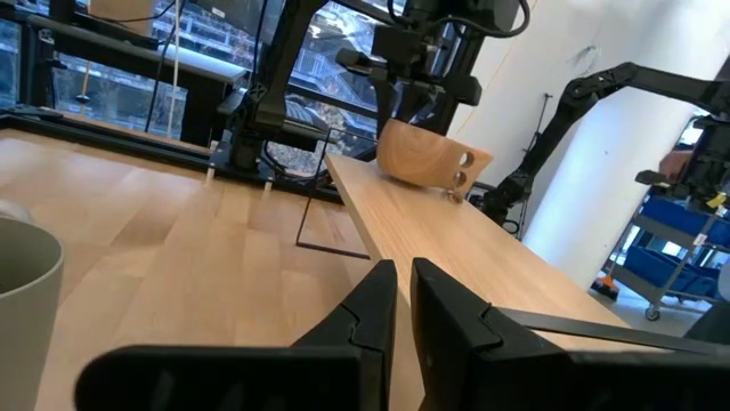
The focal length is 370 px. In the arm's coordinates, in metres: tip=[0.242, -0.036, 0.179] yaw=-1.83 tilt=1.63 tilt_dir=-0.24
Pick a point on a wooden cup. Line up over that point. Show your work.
Wooden cup: pixel (422, 154)
Going straight down, the gripper lands: below the image
Offset right in the image ≈ 0.056 m
Offset up in the image ≈ 0.357 m
Image right, in the arm's axes = (cos(yaw), sin(yaw)) = (cos(-1.83), sin(-1.83)) = (-0.256, -0.967)
Image up, in the arm's axes = (-sin(yaw), cos(yaw)) = (0.967, -0.256)
Move = offset right * image right + offset up * image up = 0.056 * (-0.256, -0.967) + 0.357 * (0.967, -0.256) = (0.331, -0.146) m
Goal = tip + move = (0.242, -0.036) + (0.331, -0.146) = (0.573, -0.182) m
Length of the move = sqrt(0.331^2 + (-0.146)^2) = 0.362 m
Already lined up (within 0.02 m)? 0.362 >= 0.02, so no
